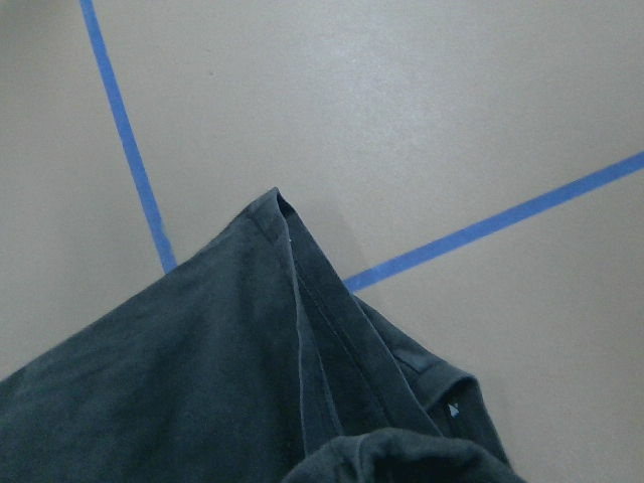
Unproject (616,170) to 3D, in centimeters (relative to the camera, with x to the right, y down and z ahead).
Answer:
(18.6, -4.4, 29.4)

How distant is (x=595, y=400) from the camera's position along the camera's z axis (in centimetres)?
26.0

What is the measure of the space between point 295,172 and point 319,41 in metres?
0.105

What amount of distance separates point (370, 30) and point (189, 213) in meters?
0.187

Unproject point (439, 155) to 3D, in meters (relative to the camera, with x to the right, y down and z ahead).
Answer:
(0.077, -0.056, 0.309)

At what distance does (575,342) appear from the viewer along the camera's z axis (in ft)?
0.884

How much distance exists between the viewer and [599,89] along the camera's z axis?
12.20 inches

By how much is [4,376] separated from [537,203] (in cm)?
35.8

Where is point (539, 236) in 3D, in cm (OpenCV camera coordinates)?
(13.4, -0.2, 28.8)

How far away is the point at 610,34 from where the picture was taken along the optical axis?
0.320 meters

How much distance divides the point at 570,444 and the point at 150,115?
0.344m

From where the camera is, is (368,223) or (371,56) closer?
(368,223)

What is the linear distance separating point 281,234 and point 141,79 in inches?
6.72

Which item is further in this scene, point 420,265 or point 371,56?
point 371,56

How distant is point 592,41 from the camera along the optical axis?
32.0 centimetres

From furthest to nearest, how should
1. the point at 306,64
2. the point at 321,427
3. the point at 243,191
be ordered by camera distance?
the point at 306,64 > the point at 243,191 > the point at 321,427

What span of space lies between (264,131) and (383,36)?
0.368ft

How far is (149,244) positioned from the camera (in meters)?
0.312

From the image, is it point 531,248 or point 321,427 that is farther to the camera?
point 531,248

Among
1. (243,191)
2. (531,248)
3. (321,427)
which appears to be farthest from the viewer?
(243,191)

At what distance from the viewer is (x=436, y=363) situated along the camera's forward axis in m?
0.265

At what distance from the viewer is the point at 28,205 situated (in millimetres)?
331

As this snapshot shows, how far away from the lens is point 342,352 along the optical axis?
273 mm
